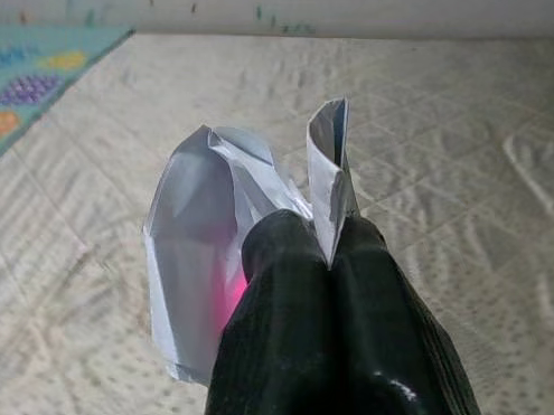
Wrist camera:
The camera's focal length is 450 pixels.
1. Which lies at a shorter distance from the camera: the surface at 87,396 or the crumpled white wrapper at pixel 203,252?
The crumpled white wrapper at pixel 203,252.
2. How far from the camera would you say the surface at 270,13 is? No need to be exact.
122 centimeters.
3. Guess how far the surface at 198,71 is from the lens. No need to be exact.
105 centimeters.
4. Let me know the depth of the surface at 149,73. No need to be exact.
105 centimeters.
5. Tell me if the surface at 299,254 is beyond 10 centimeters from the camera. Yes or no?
No.
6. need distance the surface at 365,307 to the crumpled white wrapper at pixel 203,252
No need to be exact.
6 centimeters.
